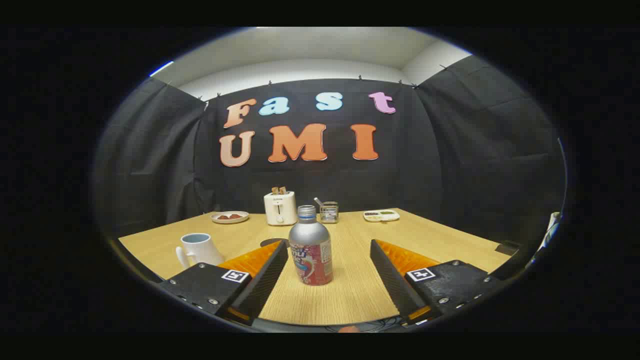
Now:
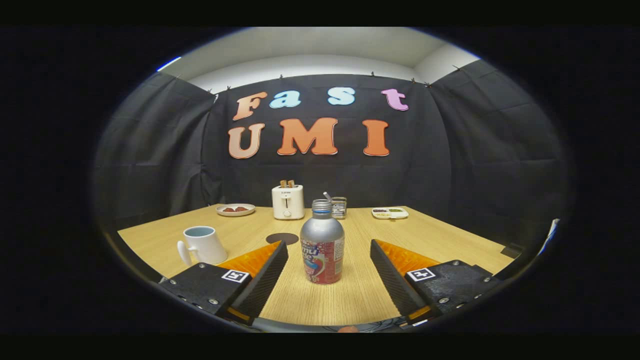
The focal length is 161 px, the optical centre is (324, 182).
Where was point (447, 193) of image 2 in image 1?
[438, 193]
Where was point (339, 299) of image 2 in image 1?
[331, 299]
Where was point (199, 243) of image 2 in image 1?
[197, 249]
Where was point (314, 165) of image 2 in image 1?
[305, 171]
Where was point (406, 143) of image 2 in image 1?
[394, 145]
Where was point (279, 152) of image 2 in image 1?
[270, 159]
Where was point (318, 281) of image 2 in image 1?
[310, 282]
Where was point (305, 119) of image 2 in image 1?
[294, 126]
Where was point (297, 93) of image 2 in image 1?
[285, 99]
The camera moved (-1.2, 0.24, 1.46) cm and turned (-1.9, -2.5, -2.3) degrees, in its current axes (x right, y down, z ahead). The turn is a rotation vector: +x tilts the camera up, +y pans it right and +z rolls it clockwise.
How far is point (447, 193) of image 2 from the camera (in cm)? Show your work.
Match in image 1: (438, 193)
Lens distortion: too large to triangulate
Depth ≈ 79.6 cm
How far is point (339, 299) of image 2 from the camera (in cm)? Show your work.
Match in image 1: (331, 299)
Lens distortion: too large to triangulate
Depth ≈ 18.7 cm
